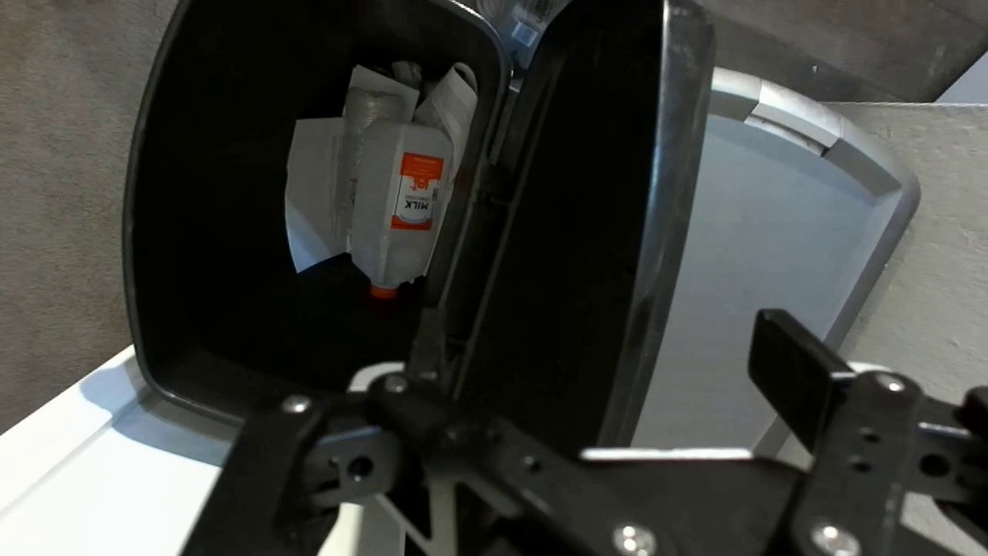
Range to the bin? Roughly is fine. Reply in plain English. Roughly 38 cm from the viewpoint.
Width of the orange-red label please. Roughly is fine. Reply in plain English. Maybe 5 cm.
distance camera the orange-red label
Roughly is fine. Reply in plain English. Maybe 75 cm.
How long is the orange-red label, as best you can tell? Roughly is fine. Reply in plain English. I'd say 10 cm.
